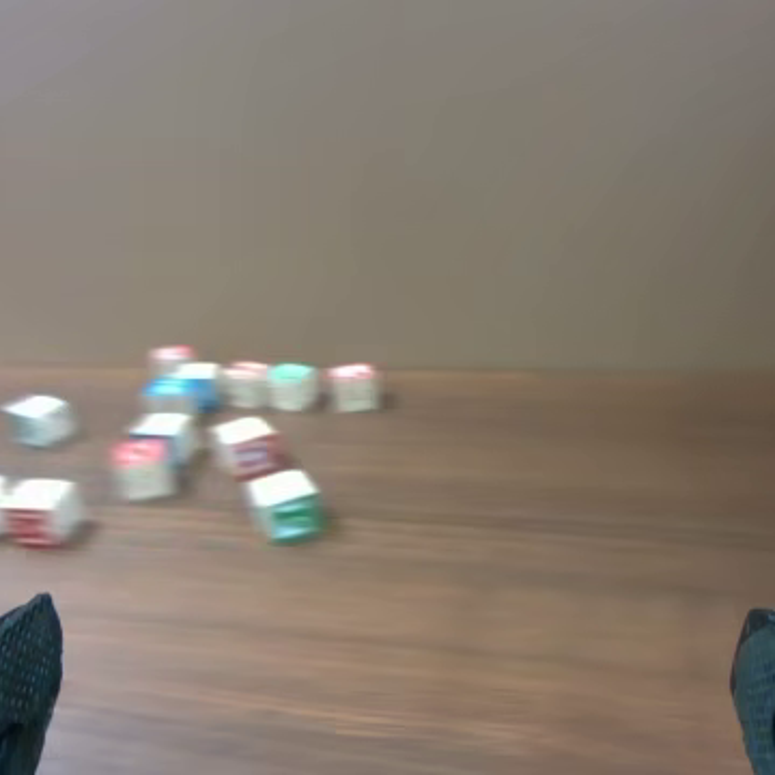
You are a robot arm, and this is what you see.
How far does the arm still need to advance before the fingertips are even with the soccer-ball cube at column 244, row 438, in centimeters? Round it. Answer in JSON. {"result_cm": 35}
